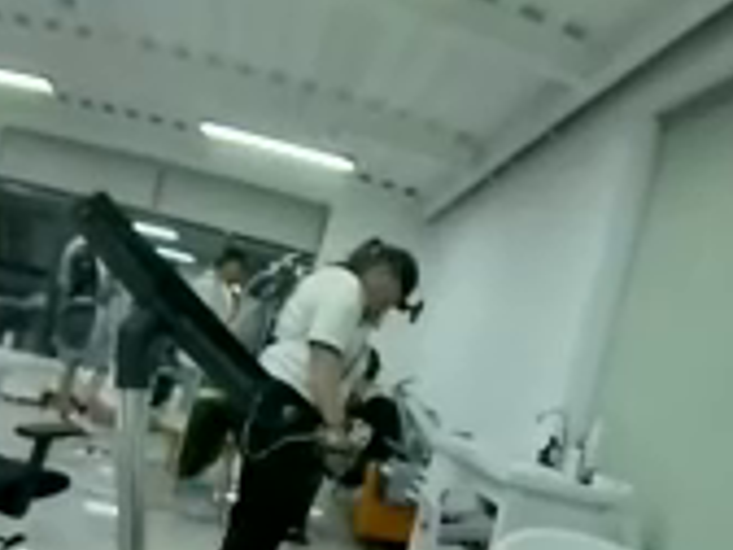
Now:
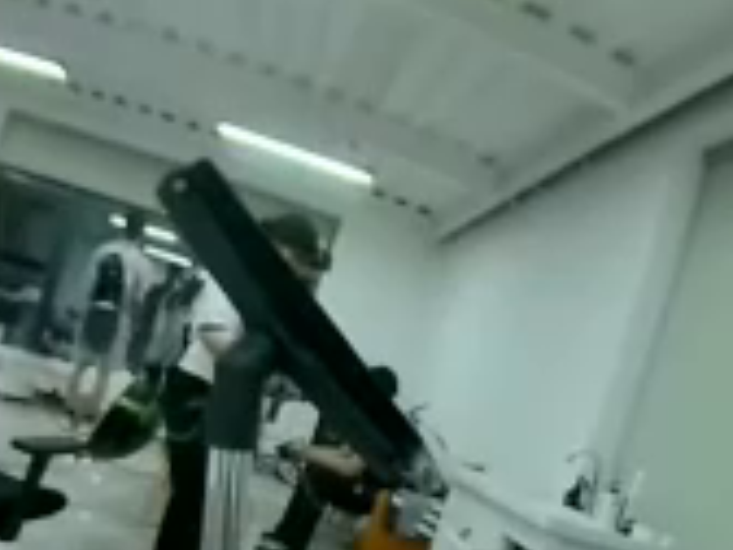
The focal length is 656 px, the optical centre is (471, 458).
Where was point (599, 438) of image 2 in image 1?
[570, 397]
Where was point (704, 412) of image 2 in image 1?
[663, 366]
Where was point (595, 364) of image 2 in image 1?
[565, 328]
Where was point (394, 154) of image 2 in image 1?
[374, 140]
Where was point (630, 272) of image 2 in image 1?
[594, 236]
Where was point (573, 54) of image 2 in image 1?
[526, 33]
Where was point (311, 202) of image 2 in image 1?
[299, 192]
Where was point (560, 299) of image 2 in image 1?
[534, 268]
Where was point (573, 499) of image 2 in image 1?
[545, 457]
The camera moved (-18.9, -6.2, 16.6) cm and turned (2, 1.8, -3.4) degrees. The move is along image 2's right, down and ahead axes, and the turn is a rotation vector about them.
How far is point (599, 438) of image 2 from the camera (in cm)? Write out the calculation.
In image 1: (570, 397)
Lens distortion: small
Corrected for the turn = (570, 397) rotated by (-2, -1.8, 3.4) degrees = (552, 426)
Shift in x = 552 − 599 = -47 px
Pixels from centre = 552 − 471 = 81 px
Depth = (focal length × move right − pixels from centre × move ahead) / shift = (656 × (-18.9) − 81 × 16.6) / (-47) = (-12398.4 − 1344.6) / (-47) = -13743 / (-47) = 292.4 cm
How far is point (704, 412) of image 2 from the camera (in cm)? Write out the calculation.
In image 1: (663, 366)
Lens distortion: small
Corrected for the turn = (663, 366) rotated by (-2, -1.8, 3.4) degrees = (644, 401)
Shift in x = 644 − 704 = -60 px
Pixels from centre = 644 − 471 = 173 px
Depth = (focal length × move right − pixels from centre × move ahead) / shift = (656 × (-18.9) − 173 × 16.6) / (-60) = (-12398.4 − 2871.8) / (-60) = -15270.2 / (-60) = 254.5 cm
